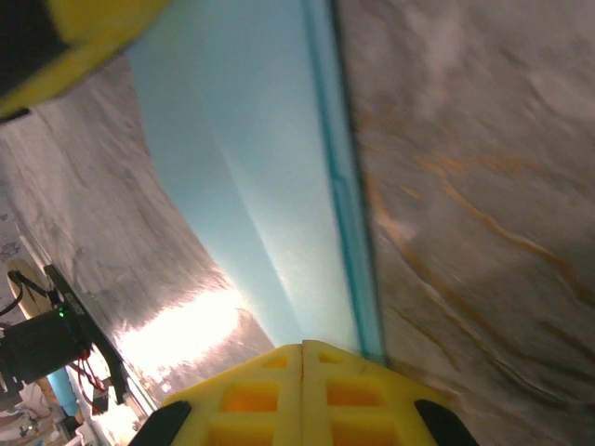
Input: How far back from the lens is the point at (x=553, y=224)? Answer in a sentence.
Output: Its depth is about 2.1 in.
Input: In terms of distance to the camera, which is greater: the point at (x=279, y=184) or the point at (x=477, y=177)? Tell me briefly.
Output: Farther: the point at (x=279, y=184)
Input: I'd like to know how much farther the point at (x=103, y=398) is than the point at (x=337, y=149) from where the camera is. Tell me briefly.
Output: Around 12.1 in, I think.
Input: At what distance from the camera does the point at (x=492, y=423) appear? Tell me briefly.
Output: About 2.8 in from the camera.
